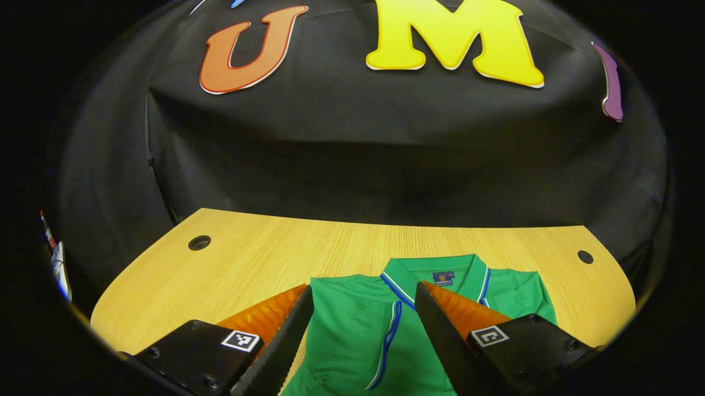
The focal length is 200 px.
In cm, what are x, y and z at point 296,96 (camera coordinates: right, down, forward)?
(-10.8, -21.7, 31.1)

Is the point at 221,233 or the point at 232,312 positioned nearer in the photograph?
the point at 232,312

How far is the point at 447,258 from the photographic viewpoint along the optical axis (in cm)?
26.6

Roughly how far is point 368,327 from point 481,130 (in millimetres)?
375

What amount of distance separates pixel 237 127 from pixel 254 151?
81 mm

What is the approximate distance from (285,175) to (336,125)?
6.85 inches

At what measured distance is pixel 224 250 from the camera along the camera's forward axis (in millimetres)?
301

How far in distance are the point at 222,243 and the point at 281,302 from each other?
310 mm

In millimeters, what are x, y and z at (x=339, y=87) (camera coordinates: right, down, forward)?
(-25, -219, 287)

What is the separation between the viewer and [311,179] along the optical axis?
400 millimetres

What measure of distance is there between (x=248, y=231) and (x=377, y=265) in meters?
0.279

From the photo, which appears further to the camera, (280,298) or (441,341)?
(280,298)

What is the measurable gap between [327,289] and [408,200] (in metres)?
0.243

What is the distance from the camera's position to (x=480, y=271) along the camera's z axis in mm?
218

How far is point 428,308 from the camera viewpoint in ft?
0.352

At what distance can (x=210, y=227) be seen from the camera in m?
0.375

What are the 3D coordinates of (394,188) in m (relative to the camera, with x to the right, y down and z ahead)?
(0.080, -0.020, 0.365)

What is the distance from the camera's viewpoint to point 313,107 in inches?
12.39

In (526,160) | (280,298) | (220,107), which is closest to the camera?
(280,298)

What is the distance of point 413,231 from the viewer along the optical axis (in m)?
0.356

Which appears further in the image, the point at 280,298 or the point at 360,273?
the point at 360,273

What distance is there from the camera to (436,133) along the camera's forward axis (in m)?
0.281

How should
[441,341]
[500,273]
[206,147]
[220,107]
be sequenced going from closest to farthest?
[441,341], [500,273], [220,107], [206,147]
